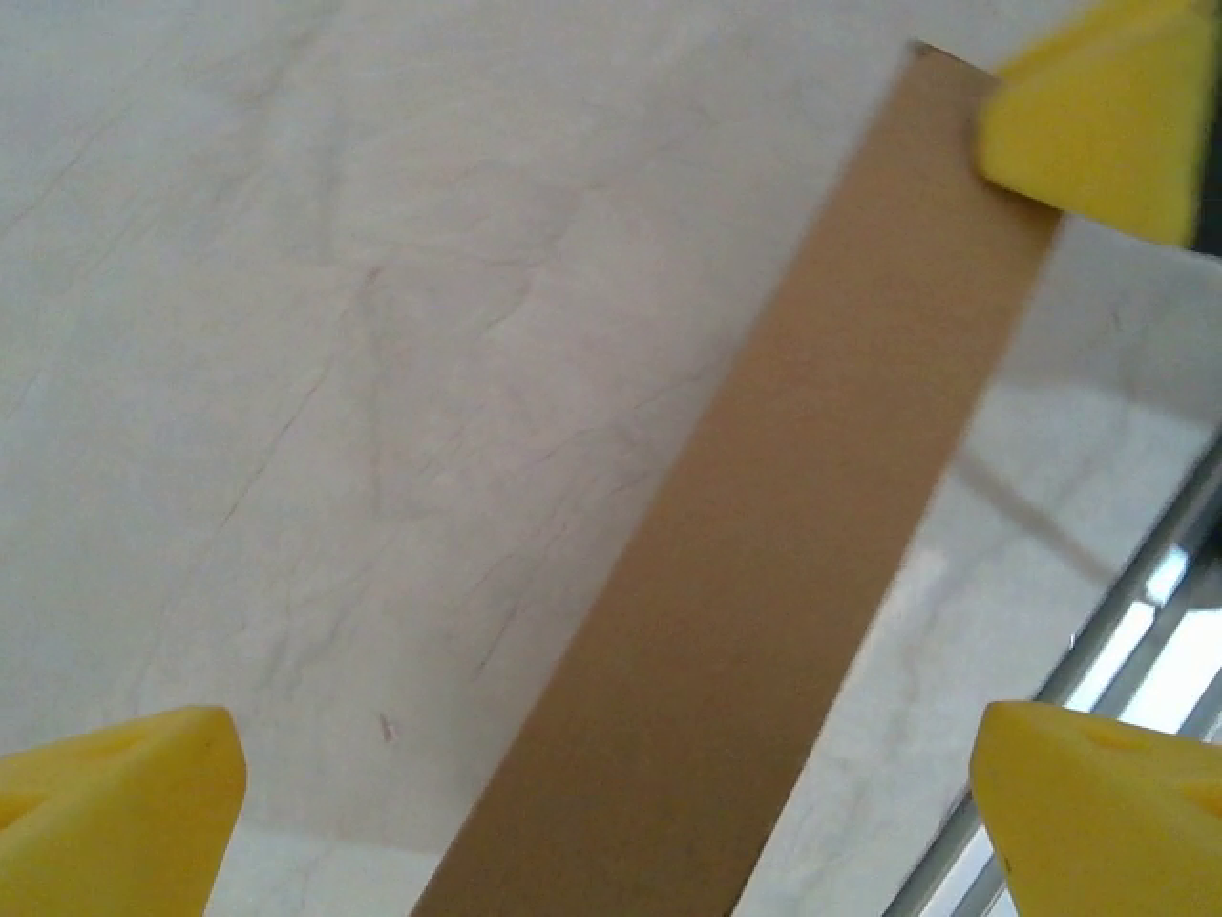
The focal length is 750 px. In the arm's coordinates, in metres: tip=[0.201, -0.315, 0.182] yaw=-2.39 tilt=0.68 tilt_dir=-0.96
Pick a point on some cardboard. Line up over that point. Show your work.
Cardboard: pixel (634, 801)
Spot straight below the gripper: (584, 716)
Offset right in the picture: about 0.008 m
Offset up in the picture: about -0.013 m
Picture right, in the arm's axes = (cos(yaw), sin(yaw)) = (cos(-2.39), sin(-2.39)) = (-0.731, -0.683)
Picture up, in the arm's axes = (-sin(yaw), cos(yaw)) = (0.683, -0.731)
Move = offset right * picture right + offset up * picture up = 0.008 * (-0.731, -0.683) + (-0.013) * (0.683, -0.731) = (-0.015, 0.004) m
New position = tip + move = (0.201, -0.315) + (-0.015, 0.004) = (0.186, -0.311) m
Length of the move = sqrt((-0.015)^2 + 0.004^2) = 0.016 m
Lined up already (within 0.02 m)? 0.016 < 0.02, so yes
